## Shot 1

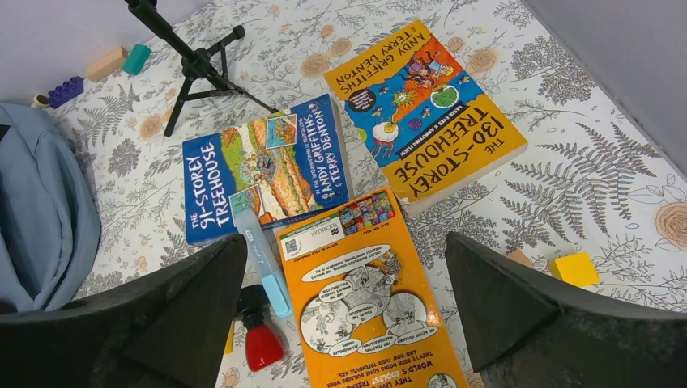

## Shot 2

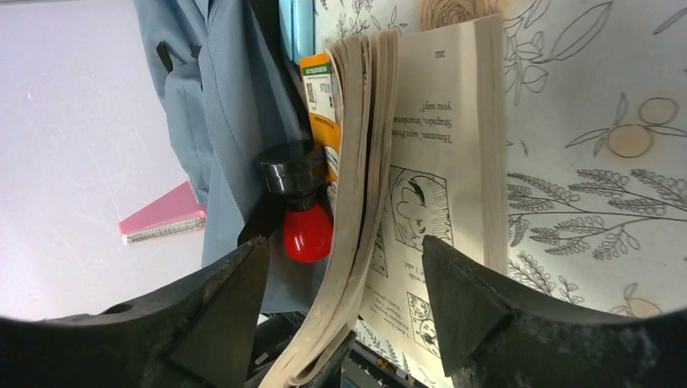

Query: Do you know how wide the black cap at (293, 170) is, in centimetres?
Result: About 3.8 cm
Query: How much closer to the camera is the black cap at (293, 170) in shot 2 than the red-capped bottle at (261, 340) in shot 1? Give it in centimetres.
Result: 12.0 cm
